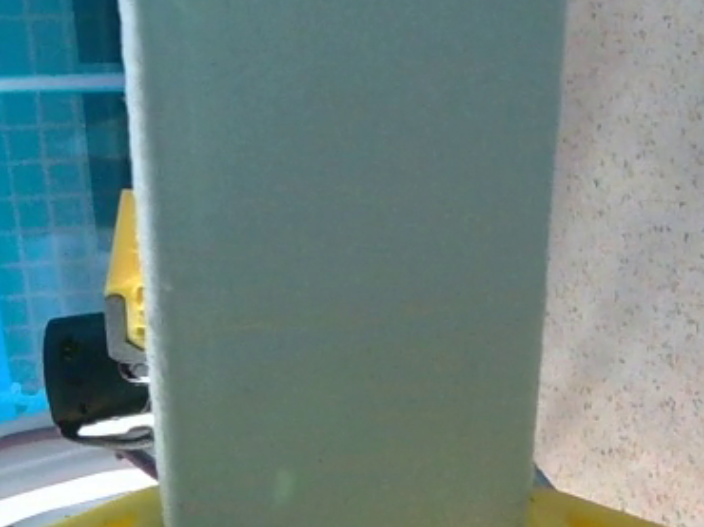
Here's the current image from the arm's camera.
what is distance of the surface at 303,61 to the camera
Roughly 2.6 inches.
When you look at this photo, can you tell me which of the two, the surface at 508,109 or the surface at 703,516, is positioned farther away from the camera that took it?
The surface at 703,516.
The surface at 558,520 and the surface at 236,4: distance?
Roughly 2.4 inches.
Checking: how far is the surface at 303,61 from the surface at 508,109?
Roughly 0.8 inches.
